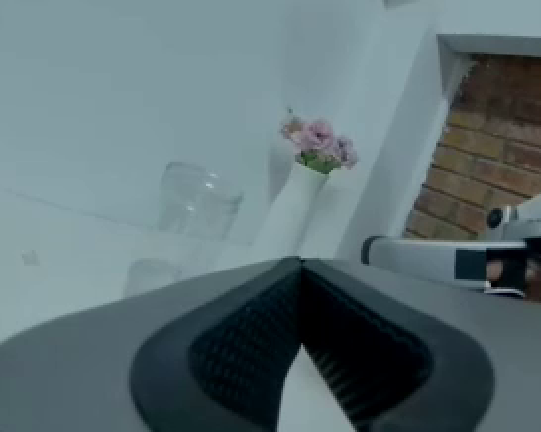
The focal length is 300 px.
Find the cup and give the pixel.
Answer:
(199, 201)

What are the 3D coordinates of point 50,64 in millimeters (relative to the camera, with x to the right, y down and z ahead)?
(-356, -211, 378)

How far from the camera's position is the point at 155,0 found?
0.40 meters

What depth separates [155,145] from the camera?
20.81 inches

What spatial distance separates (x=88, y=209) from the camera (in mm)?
522

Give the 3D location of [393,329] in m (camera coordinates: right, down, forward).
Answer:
(0.030, 0.030, 0.075)

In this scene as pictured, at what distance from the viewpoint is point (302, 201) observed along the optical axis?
0.57 metres

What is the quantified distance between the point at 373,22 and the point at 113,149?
26.05 inches

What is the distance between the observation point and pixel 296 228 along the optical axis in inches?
22.80

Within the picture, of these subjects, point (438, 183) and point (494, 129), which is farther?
point (438, 183)

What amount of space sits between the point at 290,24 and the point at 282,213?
1.270 feet

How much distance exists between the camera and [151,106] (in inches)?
19.27

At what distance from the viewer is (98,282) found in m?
0.41

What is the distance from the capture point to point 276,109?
1.987ft

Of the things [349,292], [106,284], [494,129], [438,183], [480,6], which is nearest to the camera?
[349,292]

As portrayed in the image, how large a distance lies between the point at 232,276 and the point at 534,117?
2.447ft

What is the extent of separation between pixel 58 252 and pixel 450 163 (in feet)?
2.66

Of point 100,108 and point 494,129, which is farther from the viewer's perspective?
point 494,129
